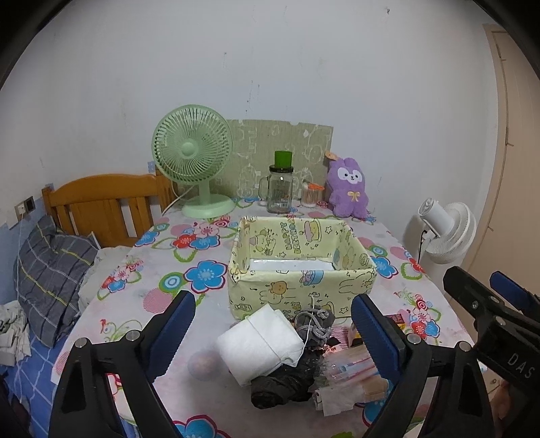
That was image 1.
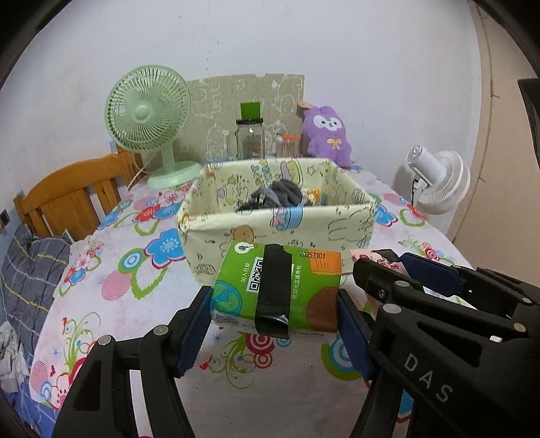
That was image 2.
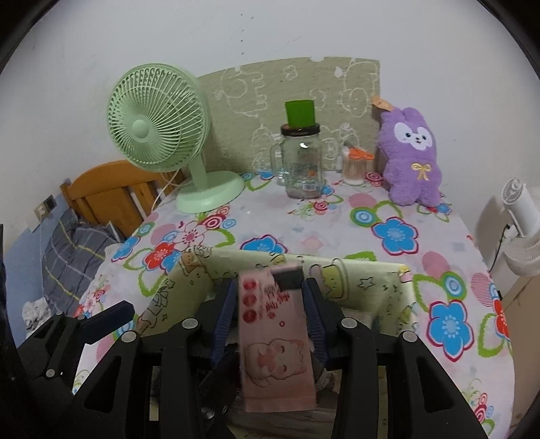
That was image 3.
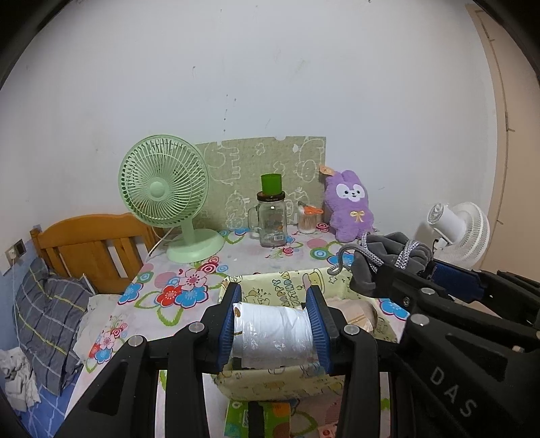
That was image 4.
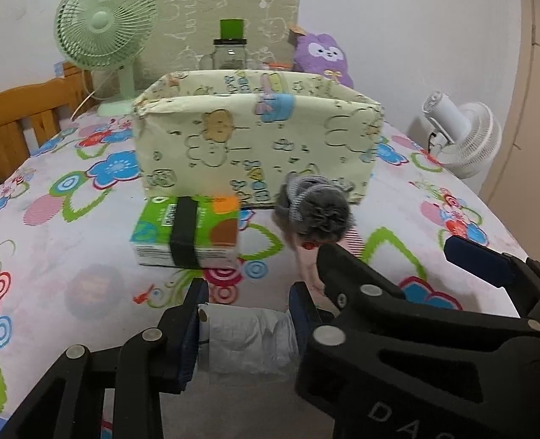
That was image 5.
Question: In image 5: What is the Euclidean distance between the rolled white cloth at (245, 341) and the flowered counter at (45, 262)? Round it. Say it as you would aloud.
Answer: eighteen centimetres

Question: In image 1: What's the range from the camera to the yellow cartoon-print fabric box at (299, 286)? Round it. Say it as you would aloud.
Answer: twenty-five centimetres

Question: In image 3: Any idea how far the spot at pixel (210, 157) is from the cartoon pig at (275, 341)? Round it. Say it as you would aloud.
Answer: fifty-four centimetres

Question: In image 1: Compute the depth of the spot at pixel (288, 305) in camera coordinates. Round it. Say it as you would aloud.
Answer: twenty-seven centimetres

